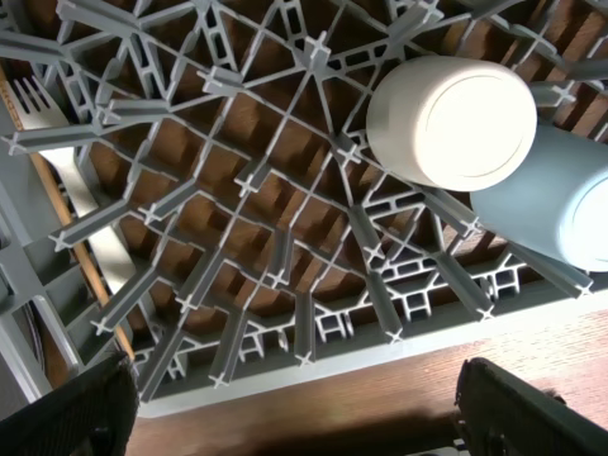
Q1. how far r the fingers from the fork
Report lengths in millimeters. Digits only.
A1. 269

